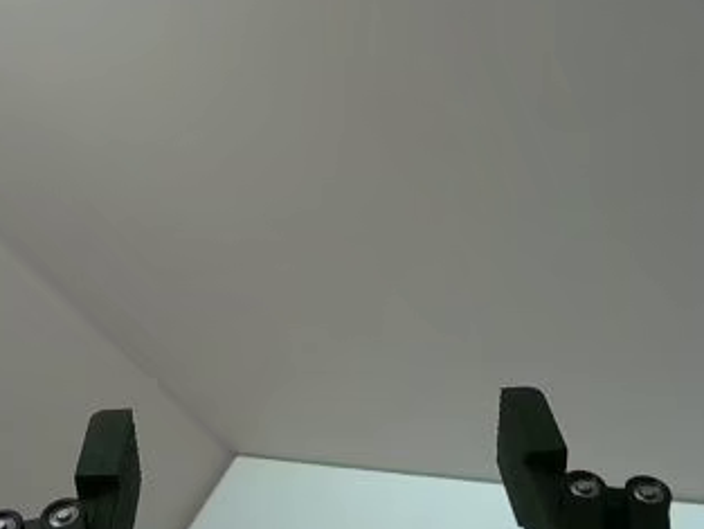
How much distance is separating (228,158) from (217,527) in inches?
21.59

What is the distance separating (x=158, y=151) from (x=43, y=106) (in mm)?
112

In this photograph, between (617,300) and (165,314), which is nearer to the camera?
(617,300)

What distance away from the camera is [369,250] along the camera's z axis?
562 millimetres

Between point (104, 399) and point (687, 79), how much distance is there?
79.8 centimetres

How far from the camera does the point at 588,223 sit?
0.43m

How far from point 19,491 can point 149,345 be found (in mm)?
200

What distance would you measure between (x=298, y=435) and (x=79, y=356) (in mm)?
262

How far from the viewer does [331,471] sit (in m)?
0.90

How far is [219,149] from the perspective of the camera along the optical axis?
56.2 cm

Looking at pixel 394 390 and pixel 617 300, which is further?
pixel 394 390

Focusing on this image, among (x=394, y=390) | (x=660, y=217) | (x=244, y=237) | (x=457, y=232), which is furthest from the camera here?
(x=394, y=390)

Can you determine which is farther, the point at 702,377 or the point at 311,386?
the point at 311,386

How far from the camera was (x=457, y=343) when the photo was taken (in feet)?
1.96

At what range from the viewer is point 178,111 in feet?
1.81

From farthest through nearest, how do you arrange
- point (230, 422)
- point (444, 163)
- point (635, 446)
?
point (230, 422), point (635, 446), point (444, 163)

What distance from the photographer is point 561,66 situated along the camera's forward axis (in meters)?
0.36

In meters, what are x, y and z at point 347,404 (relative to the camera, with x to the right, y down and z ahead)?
(-0.005, 0.118, 0.782)

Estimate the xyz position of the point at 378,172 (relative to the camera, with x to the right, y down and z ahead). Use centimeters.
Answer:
(1.5, -5.1, 49.1)

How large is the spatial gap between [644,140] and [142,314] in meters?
0.61

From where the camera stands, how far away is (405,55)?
40.5 cm

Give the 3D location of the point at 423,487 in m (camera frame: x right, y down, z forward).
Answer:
(0.060, 0.188, 0.788)

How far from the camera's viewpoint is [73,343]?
3.196 feet
